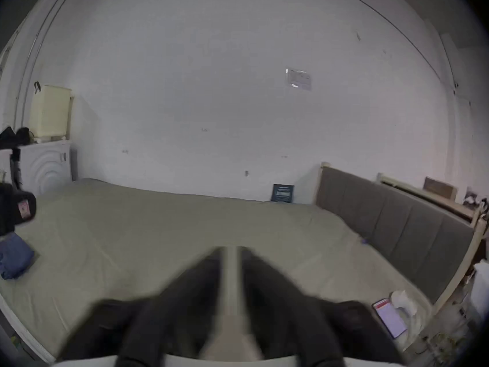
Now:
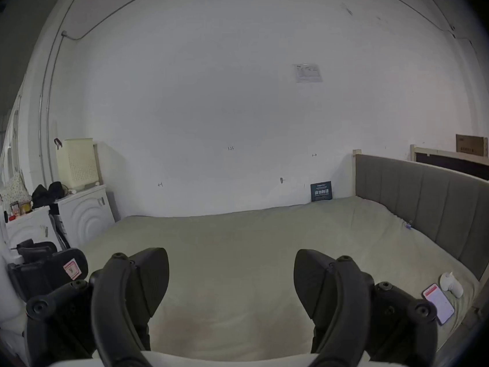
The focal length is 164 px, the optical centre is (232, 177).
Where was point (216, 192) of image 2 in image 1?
[179, 171]
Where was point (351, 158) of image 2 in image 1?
[318, 169]
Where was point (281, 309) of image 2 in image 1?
[227, 296]
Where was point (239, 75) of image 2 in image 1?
[233, 63]
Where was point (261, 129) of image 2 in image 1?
[239, 119]
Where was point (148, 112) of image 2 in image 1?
[133, 76]
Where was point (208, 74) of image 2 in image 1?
[203, 53]
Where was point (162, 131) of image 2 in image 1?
[141, 98]
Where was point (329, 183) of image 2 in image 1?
[292, 187]
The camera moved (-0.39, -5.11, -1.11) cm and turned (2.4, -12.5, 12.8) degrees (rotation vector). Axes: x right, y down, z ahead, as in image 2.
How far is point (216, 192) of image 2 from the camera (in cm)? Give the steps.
In image 1: (179, 171)
Lens distortion: small
With the camera's turn undone = (179, 171) rotated by (-2.4, 12.5, -12.8) degrees = (217, 185)
Disparity in y = 185 − 192 = -7 px, too small to triangulate
Depth by eye ≈ 124.0 cm
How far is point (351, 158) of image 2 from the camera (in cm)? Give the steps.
In image 1: (318, 169)
Lens distortion: too large to triangulate
Depth by eye ≈ 106.1 cm
